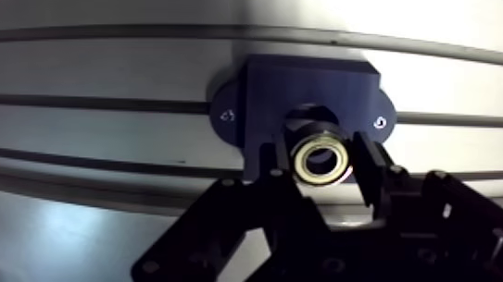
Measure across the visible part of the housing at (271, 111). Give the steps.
Physical span ≈ 10.4 cm
Edges: (213, 128), (379, 80)
Apparent span = √((379 - 213)² + (128 - 80)²) = 173 px
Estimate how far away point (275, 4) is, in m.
0.198
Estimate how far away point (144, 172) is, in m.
0.248
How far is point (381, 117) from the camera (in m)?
0.218
